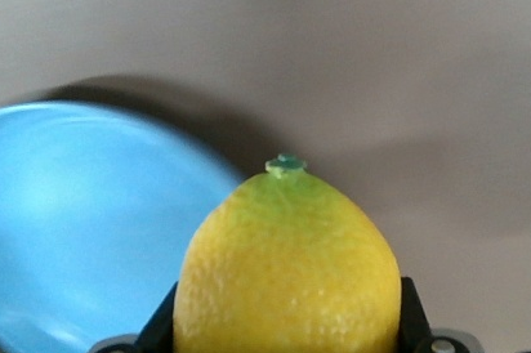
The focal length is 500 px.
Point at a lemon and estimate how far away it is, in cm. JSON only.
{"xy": [288, 299], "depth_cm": 11.6}
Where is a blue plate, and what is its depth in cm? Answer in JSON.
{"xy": [61, 210], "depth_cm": 26.9}
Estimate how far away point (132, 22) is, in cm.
22.5
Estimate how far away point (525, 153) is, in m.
0.220
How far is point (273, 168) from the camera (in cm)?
14.4
